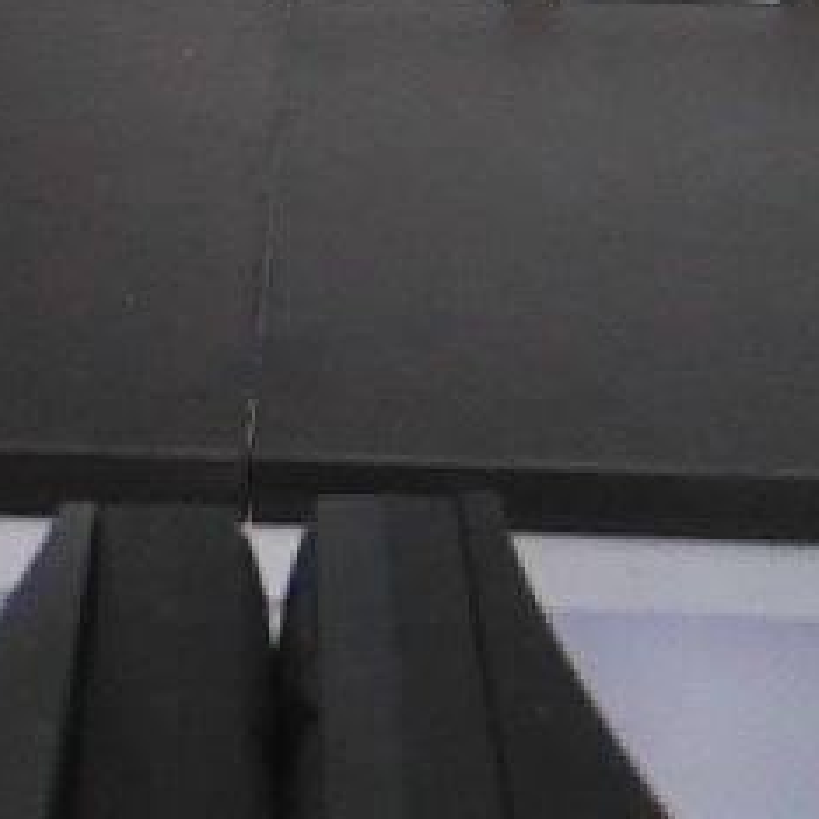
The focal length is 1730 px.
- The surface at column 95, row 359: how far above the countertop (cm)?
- 0 cm
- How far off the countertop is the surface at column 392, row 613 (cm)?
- 21 cm
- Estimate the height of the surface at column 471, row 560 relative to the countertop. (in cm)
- 20 cm
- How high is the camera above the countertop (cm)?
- 27 cm
